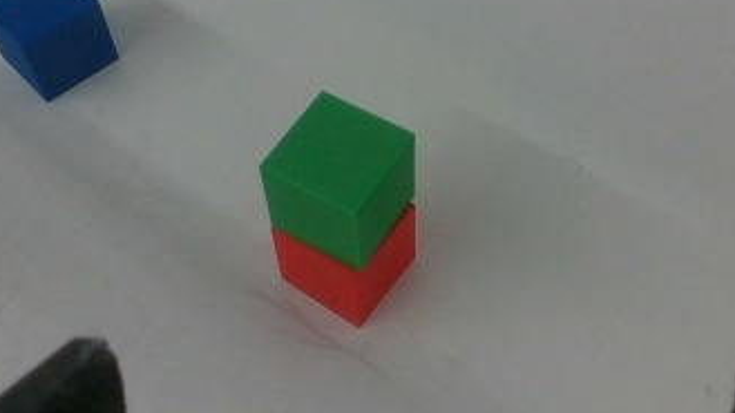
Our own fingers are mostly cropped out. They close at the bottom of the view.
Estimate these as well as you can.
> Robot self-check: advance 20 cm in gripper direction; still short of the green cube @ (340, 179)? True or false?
true
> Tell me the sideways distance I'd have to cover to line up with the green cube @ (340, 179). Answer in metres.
left: 0.024 m
